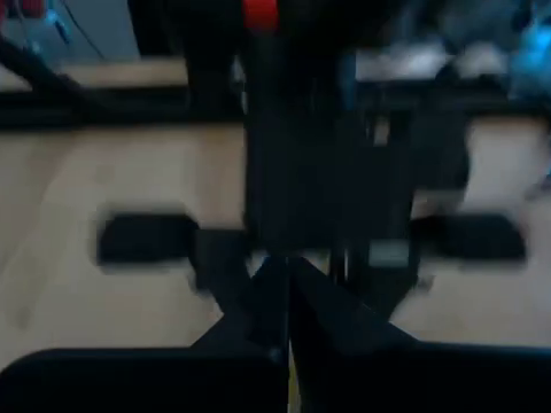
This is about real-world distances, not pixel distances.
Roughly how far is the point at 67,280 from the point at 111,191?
103mm

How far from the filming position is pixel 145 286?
0.895 ft

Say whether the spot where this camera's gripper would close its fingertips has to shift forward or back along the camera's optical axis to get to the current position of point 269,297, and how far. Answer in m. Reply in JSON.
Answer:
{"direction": "back", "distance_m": 0.033}

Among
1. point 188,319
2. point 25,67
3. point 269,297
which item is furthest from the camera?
point 25,67

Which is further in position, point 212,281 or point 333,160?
point 212,281

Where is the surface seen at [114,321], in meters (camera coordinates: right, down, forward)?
(-0.113, 0.081, 0.252)

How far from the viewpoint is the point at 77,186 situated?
13.87 inches

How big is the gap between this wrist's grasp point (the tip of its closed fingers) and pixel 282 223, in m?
0.018

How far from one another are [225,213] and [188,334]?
4.46 inches

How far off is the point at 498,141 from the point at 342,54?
324 mm

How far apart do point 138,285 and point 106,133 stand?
0.224 m

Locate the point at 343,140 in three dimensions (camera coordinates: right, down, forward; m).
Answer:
(0.021, -0.021, 0.121)

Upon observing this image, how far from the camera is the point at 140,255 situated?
0.155m

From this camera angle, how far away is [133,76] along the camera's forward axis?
0.507 m

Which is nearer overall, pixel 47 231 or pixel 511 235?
pixel 511 235

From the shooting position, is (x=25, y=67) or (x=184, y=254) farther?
(x=25, y=67)

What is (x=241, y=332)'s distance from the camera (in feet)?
0.207

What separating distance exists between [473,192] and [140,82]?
16.47 inches

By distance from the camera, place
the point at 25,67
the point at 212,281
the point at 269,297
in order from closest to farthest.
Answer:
1. the point at 269,297
2. the point at 212,281
3. the point at 25,67

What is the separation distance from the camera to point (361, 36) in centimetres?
13.5

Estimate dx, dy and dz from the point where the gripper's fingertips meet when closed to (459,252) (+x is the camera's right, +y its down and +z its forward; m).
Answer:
(0.074, 0.001, 0.051)

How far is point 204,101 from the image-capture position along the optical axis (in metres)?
0.416

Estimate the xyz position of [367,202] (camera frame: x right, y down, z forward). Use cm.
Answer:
(2.9, -0.1, 12.2)

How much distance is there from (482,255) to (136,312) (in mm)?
215

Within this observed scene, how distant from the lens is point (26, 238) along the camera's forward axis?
1.001 ft

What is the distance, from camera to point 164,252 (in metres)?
0.156

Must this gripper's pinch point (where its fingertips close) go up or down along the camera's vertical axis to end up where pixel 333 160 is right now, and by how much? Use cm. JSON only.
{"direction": "up", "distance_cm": 3.4}
